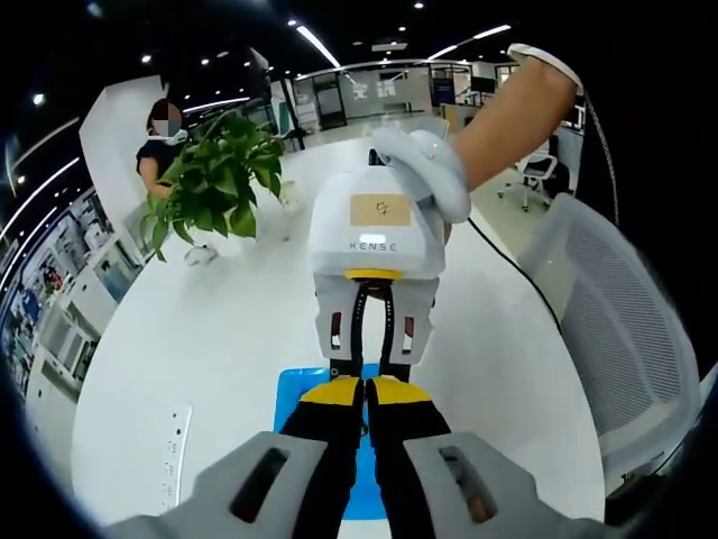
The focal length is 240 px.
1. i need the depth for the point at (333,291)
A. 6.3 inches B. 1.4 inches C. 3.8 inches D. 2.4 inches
A
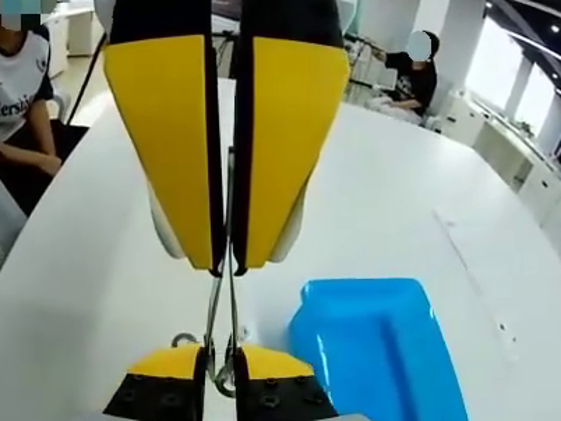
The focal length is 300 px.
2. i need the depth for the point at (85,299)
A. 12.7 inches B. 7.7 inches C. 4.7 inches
B
